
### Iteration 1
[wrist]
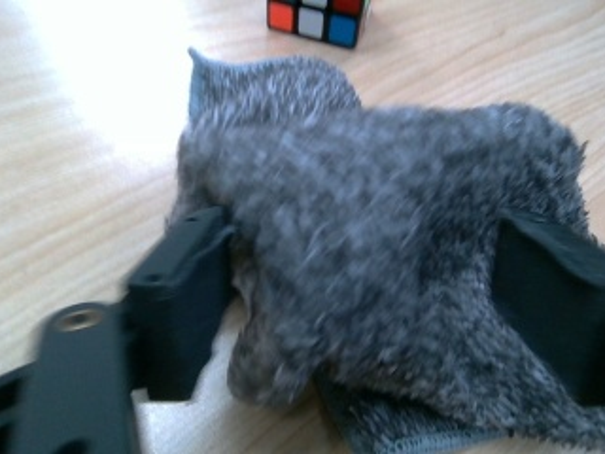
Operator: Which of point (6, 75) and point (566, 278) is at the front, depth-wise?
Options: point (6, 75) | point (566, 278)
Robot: point (566, 278)

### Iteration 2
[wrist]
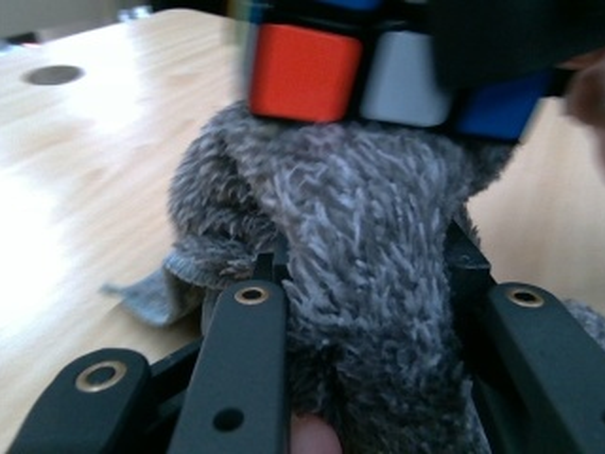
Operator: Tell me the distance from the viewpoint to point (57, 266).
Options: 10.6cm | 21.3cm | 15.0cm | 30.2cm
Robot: 21.3cm

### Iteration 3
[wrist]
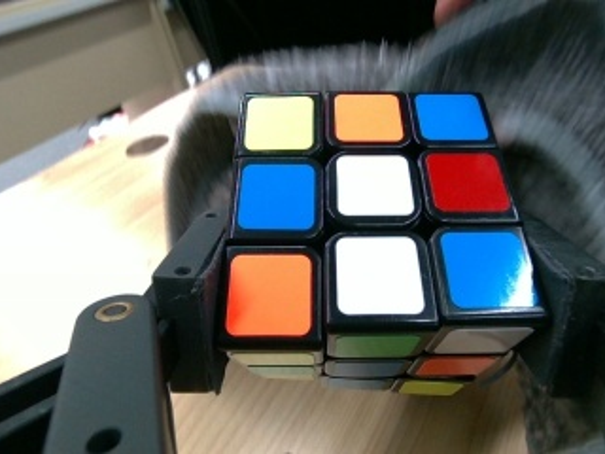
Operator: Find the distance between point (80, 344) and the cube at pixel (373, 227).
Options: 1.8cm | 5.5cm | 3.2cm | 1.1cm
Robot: 5.5cm
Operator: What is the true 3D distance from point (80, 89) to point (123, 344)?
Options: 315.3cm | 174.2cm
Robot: 174.2cm
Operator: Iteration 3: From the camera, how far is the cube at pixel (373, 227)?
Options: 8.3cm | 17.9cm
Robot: 8.3cm
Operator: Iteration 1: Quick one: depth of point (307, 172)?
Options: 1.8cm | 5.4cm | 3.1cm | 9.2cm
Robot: 9.2cm
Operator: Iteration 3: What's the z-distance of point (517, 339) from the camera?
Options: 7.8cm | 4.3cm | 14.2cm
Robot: 7.8cm
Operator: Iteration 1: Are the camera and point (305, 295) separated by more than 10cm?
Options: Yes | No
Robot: No
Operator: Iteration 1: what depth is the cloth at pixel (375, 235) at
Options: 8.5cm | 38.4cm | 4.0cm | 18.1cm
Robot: 8.5cm
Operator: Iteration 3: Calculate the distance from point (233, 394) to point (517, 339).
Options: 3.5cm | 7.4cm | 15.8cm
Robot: 15.8cm
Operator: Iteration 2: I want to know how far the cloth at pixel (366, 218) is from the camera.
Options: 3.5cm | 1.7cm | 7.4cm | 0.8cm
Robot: 7.4cm
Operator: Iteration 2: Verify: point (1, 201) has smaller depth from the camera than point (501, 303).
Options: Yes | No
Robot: No
